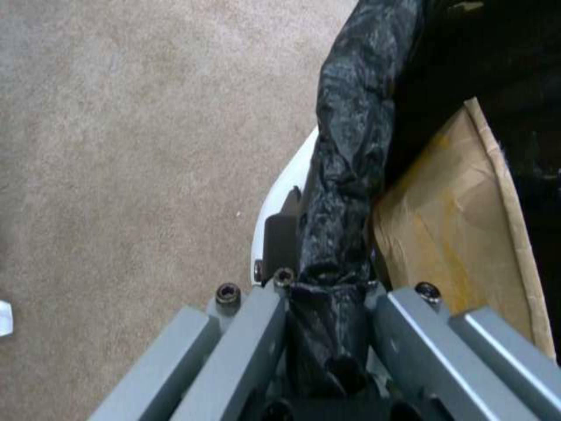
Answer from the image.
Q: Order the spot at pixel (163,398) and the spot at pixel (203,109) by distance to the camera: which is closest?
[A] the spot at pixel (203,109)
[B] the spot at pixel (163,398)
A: [B] the spot at pixel (163,398)
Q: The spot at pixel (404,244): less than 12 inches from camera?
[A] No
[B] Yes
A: [B] Yes
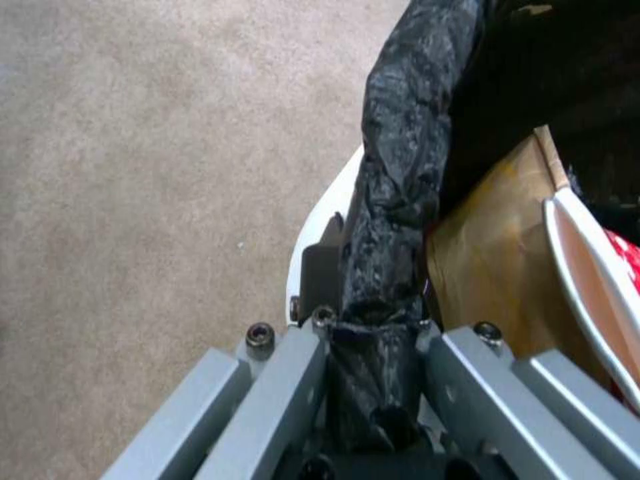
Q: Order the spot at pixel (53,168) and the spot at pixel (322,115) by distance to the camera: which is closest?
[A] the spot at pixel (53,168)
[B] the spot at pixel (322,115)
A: [A] the spot at pixel (53,168)
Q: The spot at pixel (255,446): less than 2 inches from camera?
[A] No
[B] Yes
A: [A] No
